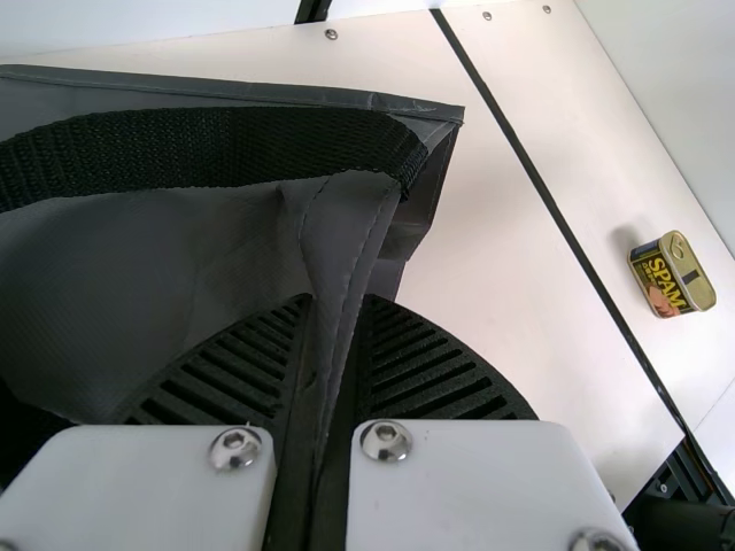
[request] Does the spot at 513,312 sit beyond the 9 in mark from the camera?
1) No 2) Yes
[reply] 2
[request] Which object has the greater depth, the spot at 563,39 or the spot at 490,285?
1) the spot at 563,39 2) the spot at 490,285
[reply] 1
[request] For this image, determine the depth of the spot at 672,331.
1) 34.1 in 2) 52.4 in 3) 22.1 in 4) 80.7 in
[reply] 3
